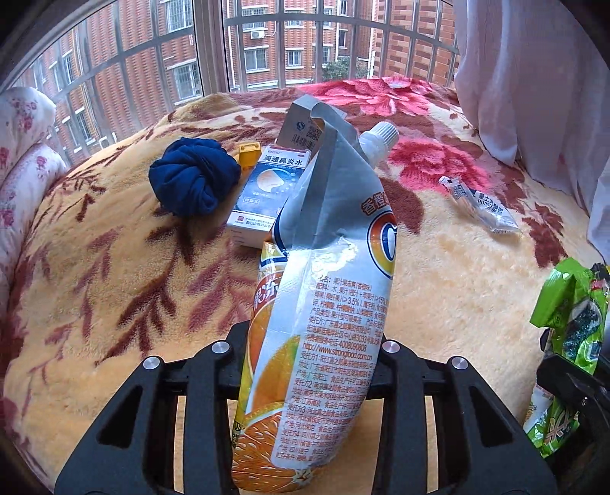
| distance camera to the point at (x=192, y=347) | 5.6in |
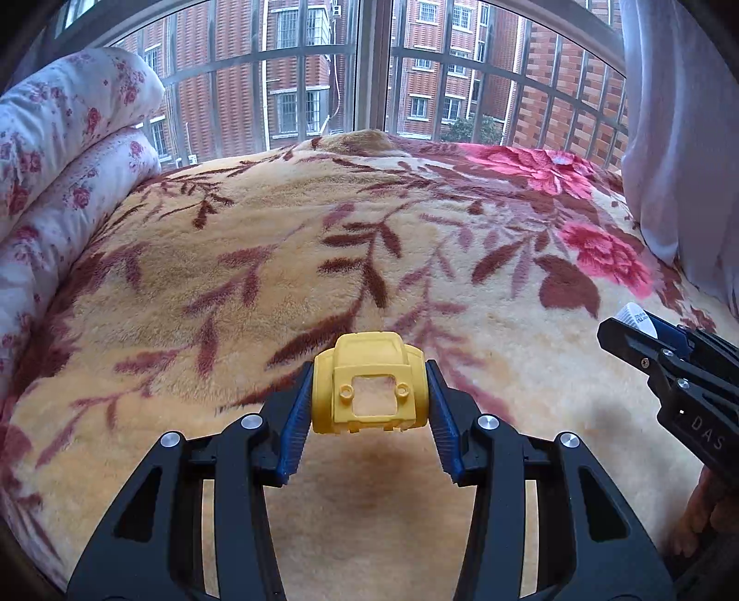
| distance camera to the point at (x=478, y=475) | 2.5in |
